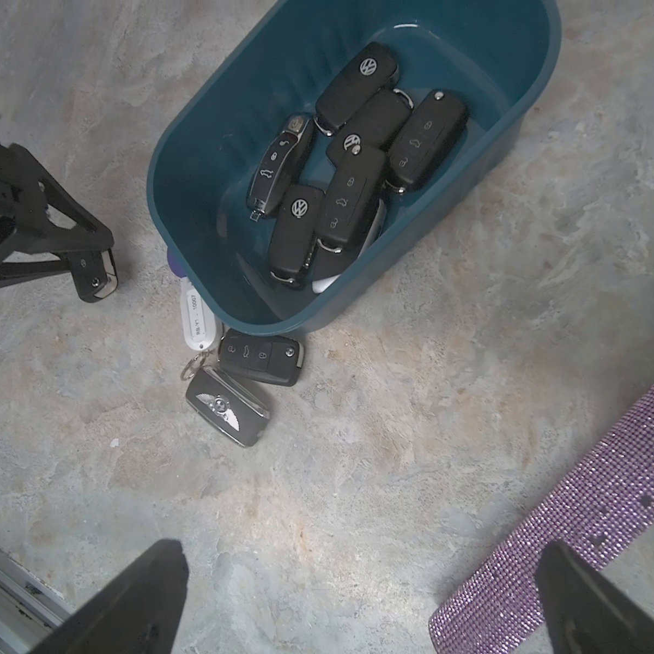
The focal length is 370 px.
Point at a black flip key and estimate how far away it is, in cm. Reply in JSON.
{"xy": [429, 134], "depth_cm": 25.3}
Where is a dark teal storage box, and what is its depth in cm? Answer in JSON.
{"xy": [479, 48], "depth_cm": 26.2}
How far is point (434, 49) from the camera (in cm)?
28.0
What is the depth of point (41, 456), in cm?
33.8
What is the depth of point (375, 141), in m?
0.264
